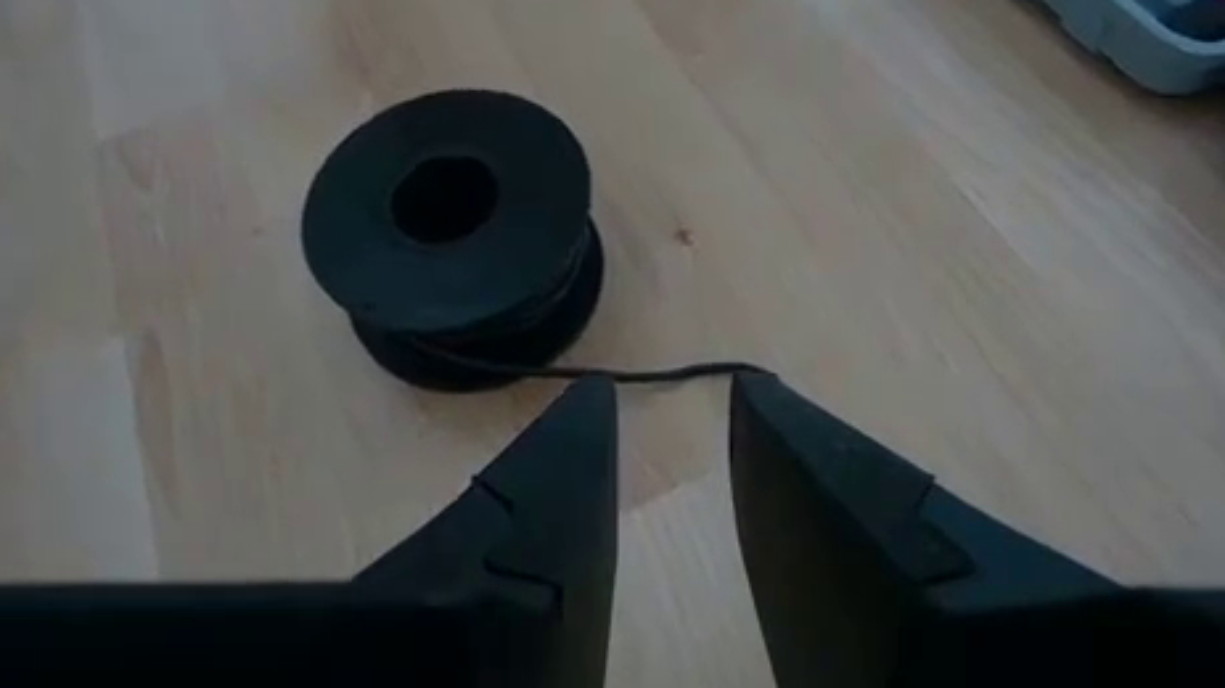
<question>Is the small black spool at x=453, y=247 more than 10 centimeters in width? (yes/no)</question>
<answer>no</answer>
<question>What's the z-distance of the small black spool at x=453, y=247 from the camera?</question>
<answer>around 0.186 meters</answer>
